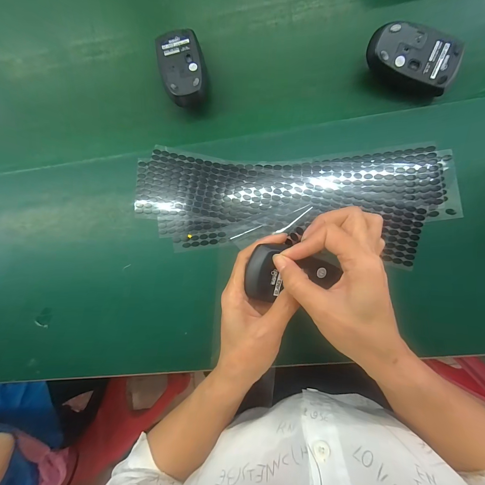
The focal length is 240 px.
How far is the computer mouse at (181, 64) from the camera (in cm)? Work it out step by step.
Edge pixels: (173, 30), (192, 109)
Real size: about 10.5 cm
Size in the image = sqrt((192 - 173)^2 + (109 - 30)^2) = 81 px
Distance from the camera = focal length * real size / size in the image = 240 * 10.5 / 81 = 31.1 cm
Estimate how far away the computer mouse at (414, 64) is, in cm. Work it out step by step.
Edge pixels: (369, 40), (455, 76)
Real size: about 10.7 cm
Size in the image = sqrt((455 - 369)^2 + (76 - 40)^2) = 93 px
Distance from the camera = focal length * real size / size in the image = 240 * 10.7 / 93 = 27.6 cm
